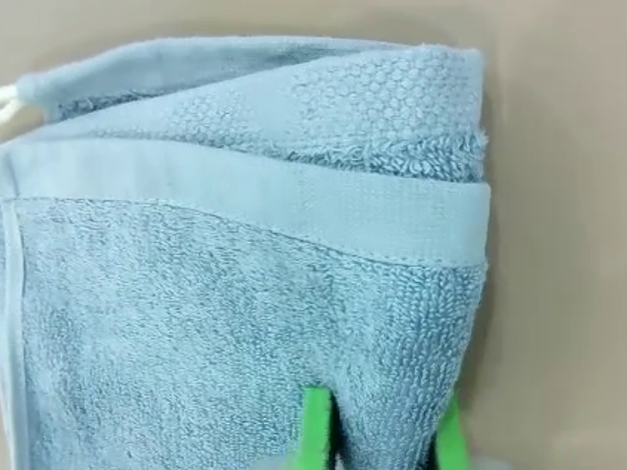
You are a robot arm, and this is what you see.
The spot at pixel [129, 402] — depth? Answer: 0.161 m
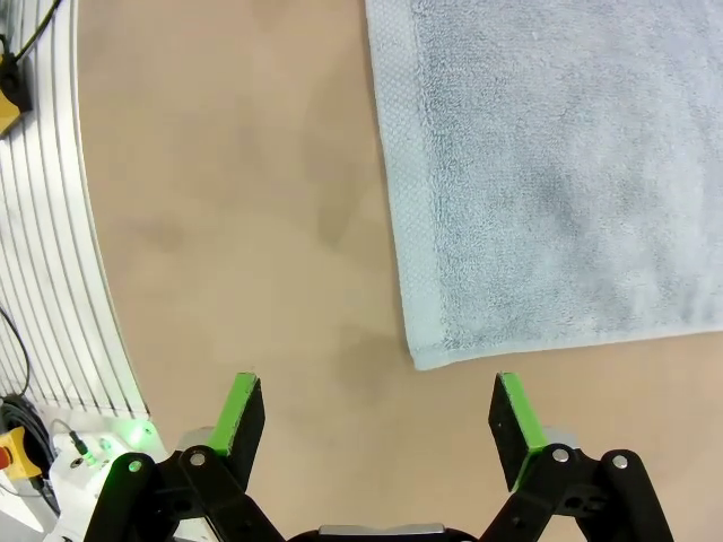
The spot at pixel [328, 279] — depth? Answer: 0.193 m
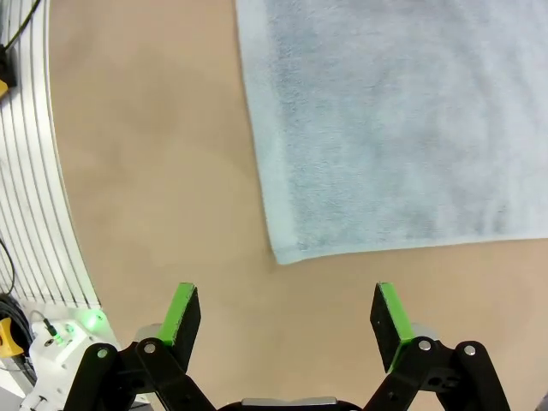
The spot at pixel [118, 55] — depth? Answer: 0.180 m
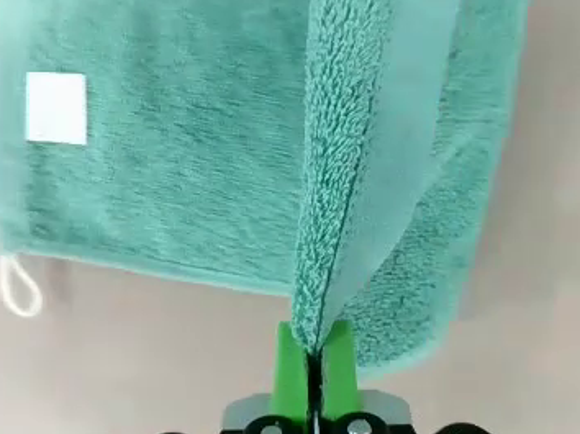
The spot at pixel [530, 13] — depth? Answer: 0.202 m
